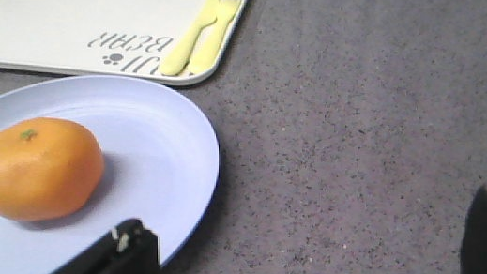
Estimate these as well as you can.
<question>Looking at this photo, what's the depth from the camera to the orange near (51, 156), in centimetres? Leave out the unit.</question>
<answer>30.1</answer>
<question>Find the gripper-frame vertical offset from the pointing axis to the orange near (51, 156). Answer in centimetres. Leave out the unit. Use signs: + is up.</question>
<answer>-5.6</answer>
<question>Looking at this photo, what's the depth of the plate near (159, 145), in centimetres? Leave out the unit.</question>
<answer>37.6</answer>
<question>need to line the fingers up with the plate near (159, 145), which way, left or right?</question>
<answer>left</answer>
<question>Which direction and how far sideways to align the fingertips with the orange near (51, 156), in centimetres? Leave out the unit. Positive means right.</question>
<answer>-16.4</answer>
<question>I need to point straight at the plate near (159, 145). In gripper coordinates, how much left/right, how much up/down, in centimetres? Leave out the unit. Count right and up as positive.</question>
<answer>(-11.6, -8.0)</answer>
